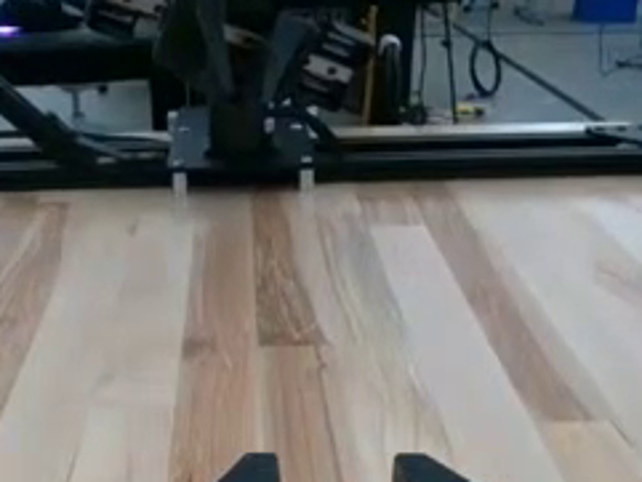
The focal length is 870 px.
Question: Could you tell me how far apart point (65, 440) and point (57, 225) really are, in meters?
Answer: 0.295

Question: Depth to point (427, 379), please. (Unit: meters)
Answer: 0.460

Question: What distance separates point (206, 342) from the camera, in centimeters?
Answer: 49.3

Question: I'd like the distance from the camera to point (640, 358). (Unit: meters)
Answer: 0.485

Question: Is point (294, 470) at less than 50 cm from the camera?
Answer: yep

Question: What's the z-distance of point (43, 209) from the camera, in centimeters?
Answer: 69.3

